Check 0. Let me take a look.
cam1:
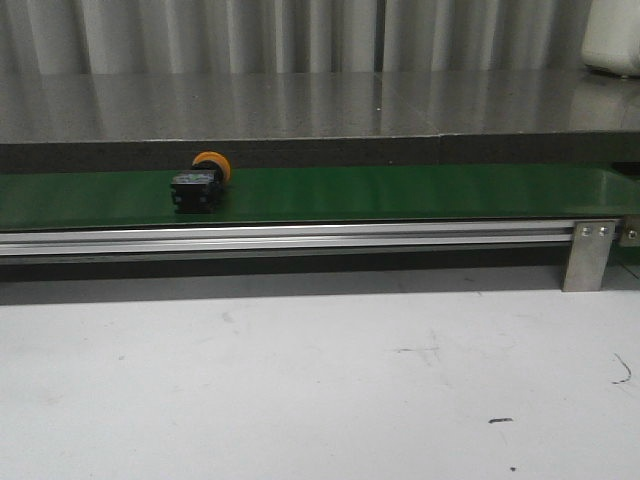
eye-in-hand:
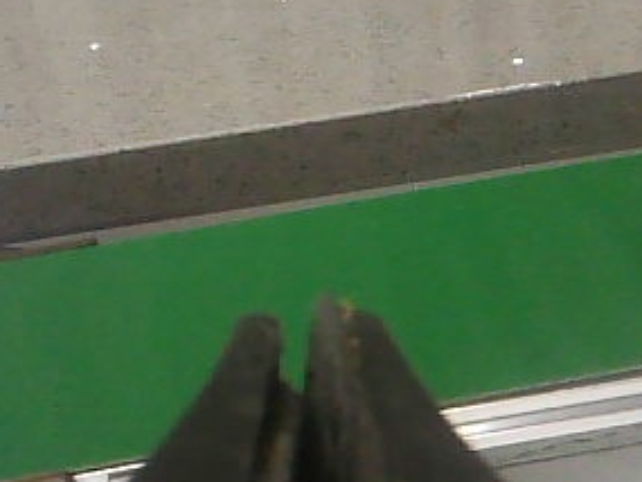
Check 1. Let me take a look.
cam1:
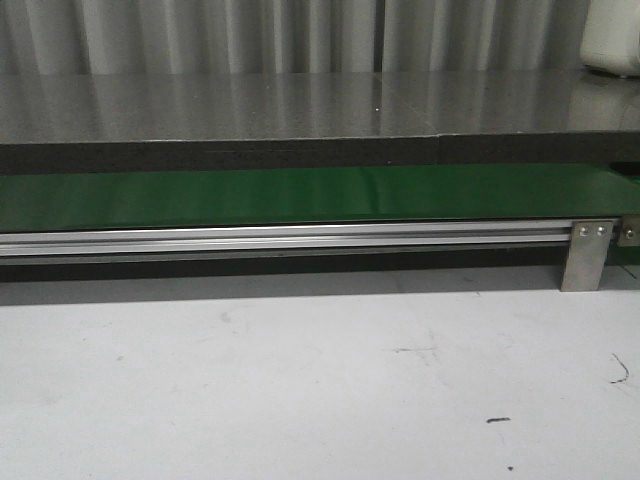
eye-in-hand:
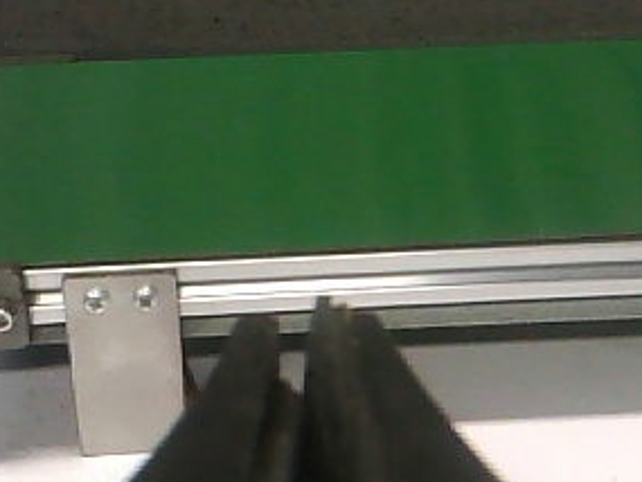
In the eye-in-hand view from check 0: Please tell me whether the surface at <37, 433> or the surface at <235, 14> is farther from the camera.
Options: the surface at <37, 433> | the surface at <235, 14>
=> the surface at <235, 14>
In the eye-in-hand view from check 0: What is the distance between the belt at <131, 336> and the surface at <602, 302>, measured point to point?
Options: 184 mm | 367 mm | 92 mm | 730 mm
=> 184 mm
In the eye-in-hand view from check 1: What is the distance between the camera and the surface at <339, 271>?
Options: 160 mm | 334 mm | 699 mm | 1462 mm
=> 334 mm
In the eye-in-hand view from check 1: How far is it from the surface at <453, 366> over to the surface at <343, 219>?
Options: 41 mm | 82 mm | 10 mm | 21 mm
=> 82 mm
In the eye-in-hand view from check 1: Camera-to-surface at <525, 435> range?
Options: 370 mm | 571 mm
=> 370 mm
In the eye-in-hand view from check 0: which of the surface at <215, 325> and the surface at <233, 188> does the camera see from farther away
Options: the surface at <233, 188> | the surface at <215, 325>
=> the surface at <233, 188>
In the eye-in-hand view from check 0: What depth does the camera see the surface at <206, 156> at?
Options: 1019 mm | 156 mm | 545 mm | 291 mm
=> 545 mm
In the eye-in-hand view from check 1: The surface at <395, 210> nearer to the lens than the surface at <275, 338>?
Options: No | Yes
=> No
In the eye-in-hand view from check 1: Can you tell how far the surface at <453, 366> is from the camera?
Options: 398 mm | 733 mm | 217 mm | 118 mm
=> 398 mm
